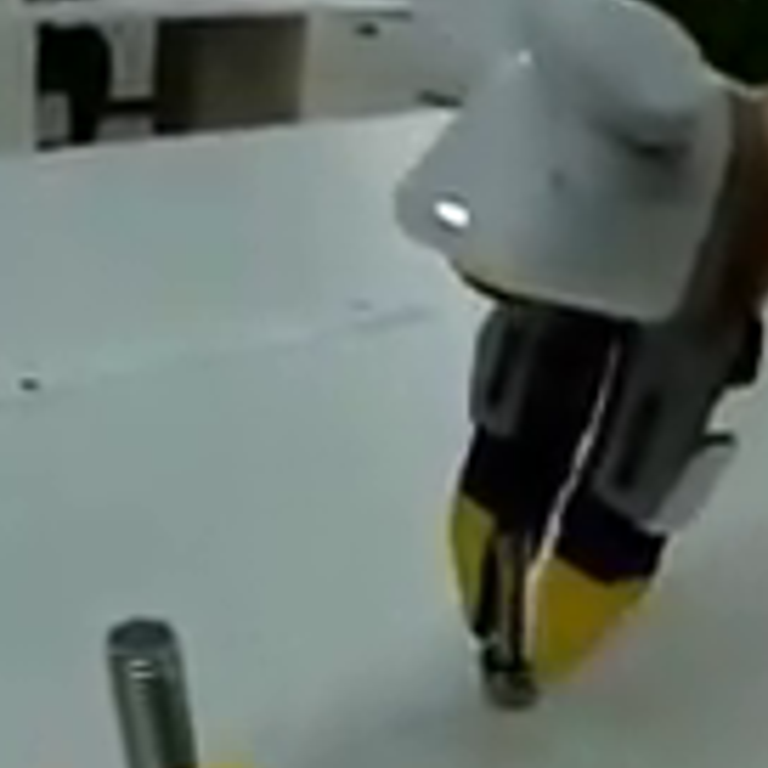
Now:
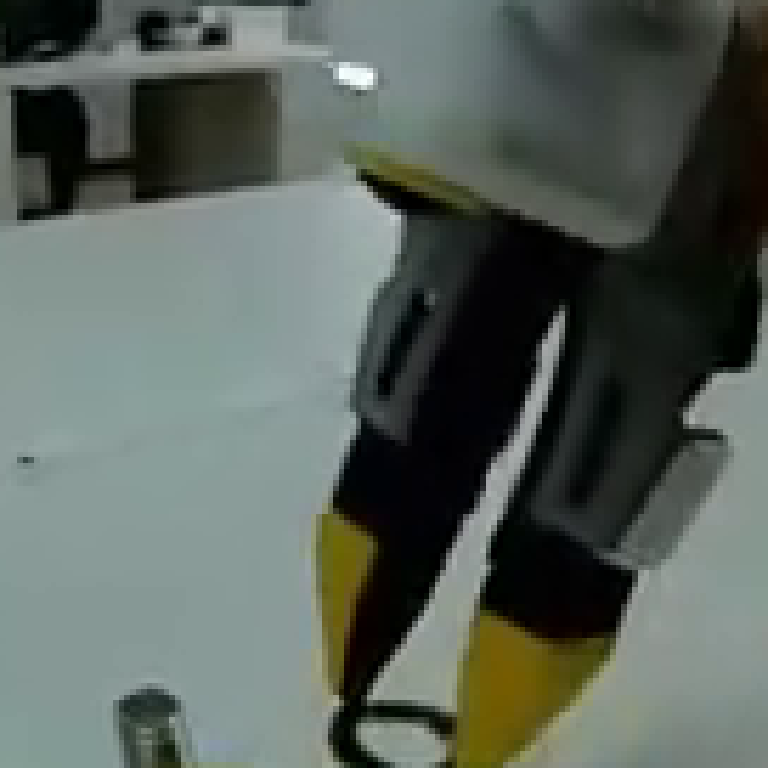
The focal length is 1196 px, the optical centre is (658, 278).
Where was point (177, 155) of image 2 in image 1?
[199, 92]
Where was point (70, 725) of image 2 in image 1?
[63, 655]
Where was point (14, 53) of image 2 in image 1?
out of view
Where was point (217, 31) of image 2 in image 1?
out of view
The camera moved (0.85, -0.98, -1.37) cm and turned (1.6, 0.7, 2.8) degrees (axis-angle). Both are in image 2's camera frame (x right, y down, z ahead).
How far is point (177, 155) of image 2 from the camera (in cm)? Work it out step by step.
Same point in image 1: (199, 92)
Lens distortion: too large to triangulate
Depth ≈ 326.1 cm
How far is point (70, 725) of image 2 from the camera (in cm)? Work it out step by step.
Same point in image 1: (63, 655)
Lens distortion: too large to triangulate
Depth ≈ 35.6 cm
